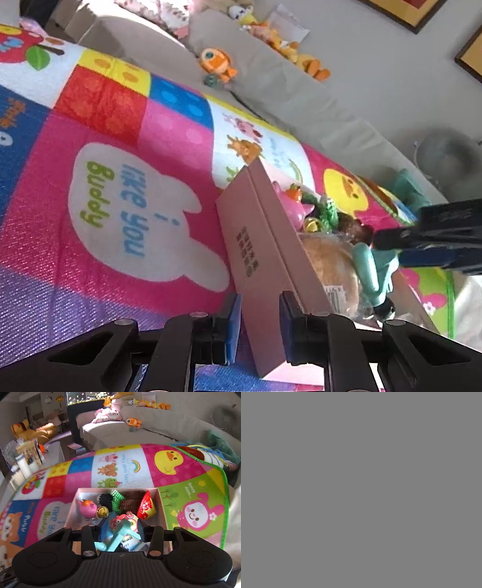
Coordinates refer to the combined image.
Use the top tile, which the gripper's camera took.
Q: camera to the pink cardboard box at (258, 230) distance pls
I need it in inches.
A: 10.5 inches
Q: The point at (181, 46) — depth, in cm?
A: 146.2 centimeters
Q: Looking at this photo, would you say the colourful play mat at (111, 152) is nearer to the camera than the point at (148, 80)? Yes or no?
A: Yes
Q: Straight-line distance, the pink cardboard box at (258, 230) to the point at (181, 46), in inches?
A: 56.0 inches
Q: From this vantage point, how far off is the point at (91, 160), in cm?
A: 26.0 centimeters
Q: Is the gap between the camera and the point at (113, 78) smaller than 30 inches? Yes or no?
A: Yes
